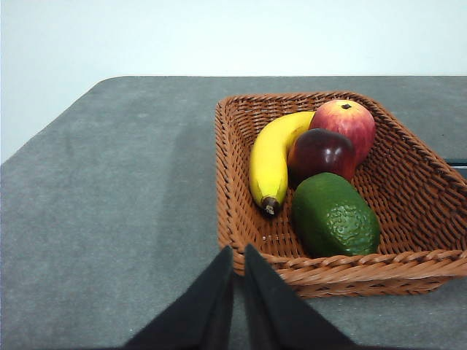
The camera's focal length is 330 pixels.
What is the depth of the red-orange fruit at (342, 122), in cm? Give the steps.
Actual size ≈ 6.7 cm
Opposite edges: (322, 105), (371, 146)
Size in pixels = √((371 - 322)² + (146 - 105)²) = 64 px
Distance = focal length × actual size / size in pixels = 330 × 6.7 / 64 = 34.5 cm
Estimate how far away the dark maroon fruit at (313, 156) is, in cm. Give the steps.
Actual size ≈ 6.2 cm
Opposite edges: (288, 160), (355, 150)
Size in pixels = √((355 - 288)² + (160 - 150)²) = 68 px
Distance = focal length × actual size / size in pixels = 330 × 6.2 / 68 = 30.1 cm
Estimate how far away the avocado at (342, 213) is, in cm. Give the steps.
Actual size ≈ 6.2 cm
Opposite edges: (291, 216), (373, 212)
Size in pixels = √((373 - 291)² + (216 - 212)²) = 82 px
Distance = focal length × actual size / size in pixels = 330 × 6.2 / 82 = 25.0 cm
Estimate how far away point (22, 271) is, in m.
0.264
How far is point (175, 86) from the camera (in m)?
0.658
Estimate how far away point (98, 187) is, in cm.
36.2
